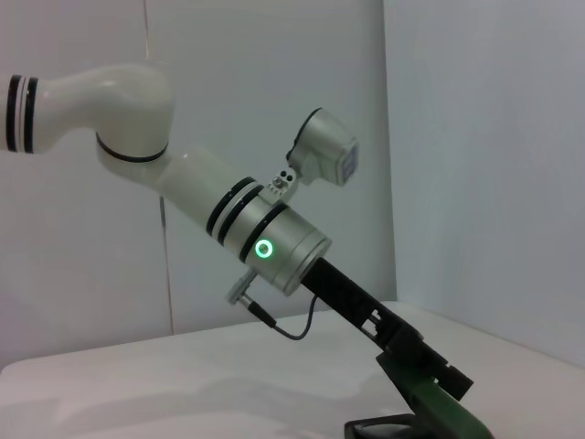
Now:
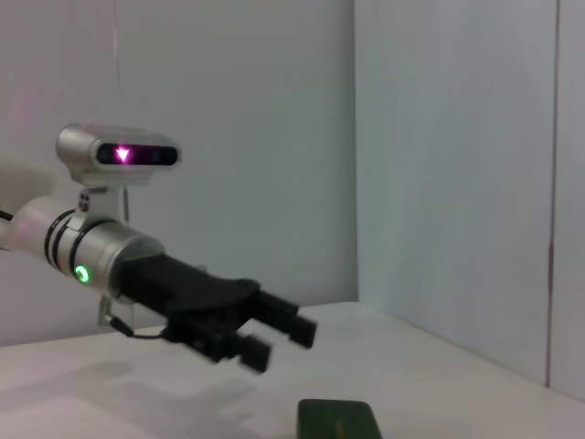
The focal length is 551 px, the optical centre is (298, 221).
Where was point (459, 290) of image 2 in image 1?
[507, 281]
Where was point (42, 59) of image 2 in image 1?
[77, 66]
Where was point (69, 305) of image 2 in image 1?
[110, 310]
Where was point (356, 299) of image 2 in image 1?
[395, 298]
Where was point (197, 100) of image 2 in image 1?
[230, 100]
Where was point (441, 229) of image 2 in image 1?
[486, 219]
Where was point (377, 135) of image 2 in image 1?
[412, 128]
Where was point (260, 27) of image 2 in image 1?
[290, 25]
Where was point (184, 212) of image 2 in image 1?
hidden
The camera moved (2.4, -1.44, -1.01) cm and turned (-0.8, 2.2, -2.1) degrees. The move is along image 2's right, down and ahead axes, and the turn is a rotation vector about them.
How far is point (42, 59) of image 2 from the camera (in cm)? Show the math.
In image 1: (77, 66)
Lens distortion: small
With the camera's turn undone = (77, 66) rotated by (0.8, -2.2, 2.1) degrees = (57, 47)
Disparity in x = 57 - 42 = 15 px
Pixels from centre = 57 - 298 = -241 px
Depth = (focal length * move right - pixels from centre * move ahead) / disparity = (551 * 2.4 - (-241) * (-1.01)) / 15 = (1322.4 - 243.41) / 15 = 1078.99 / 15 = 71.9 cm
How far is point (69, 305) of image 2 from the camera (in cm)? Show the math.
In image 1: (110, 310)
Lens distortion: small
With the camera's turn undone = (110, 310) rotated by (0.8, -2.2, 2.1) degrees = (83, 296)
Disparity in x = 83 - 69 = 14 px
Pixels from centre = 83 - 298 = -215 px
Depth = (focal length * move right - pixels from centre * move ahead) / disparity = (551 * 2.4 - (-215) * (-1.01)) / 14 = (1322.4 - 217.15) / 14 = 1105.25 / 14 = 78.9 cm
